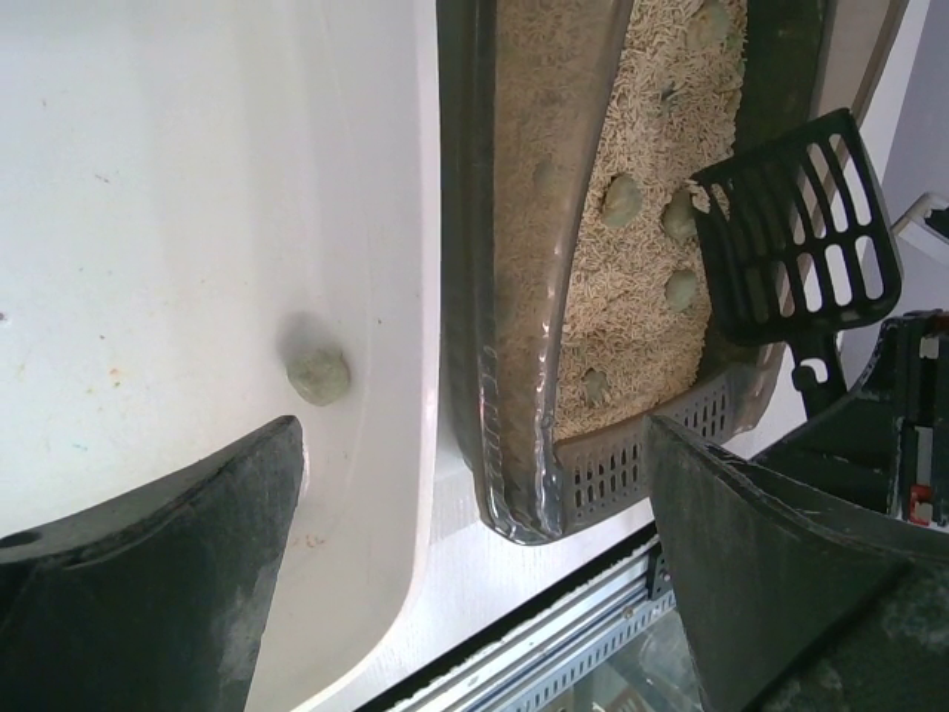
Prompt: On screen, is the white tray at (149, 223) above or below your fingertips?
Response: The white tray at (149, 223) appears above the fingertips in the camera image.

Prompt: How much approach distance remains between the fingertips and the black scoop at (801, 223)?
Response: Around 183 mm forward.

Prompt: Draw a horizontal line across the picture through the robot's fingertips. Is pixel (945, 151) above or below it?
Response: In the picture, pixel (945, 151) is above the robot's fingertips.

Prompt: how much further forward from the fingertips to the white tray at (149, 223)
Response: I'd say 104 mm.

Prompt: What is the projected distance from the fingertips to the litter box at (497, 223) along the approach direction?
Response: Approximately 116 mm.

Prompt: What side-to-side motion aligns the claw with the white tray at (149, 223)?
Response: 127 mm to the left or so.

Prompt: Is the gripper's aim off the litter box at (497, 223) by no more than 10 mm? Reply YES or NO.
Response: NO

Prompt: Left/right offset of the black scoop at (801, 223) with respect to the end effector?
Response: It's 186 mm to the right.

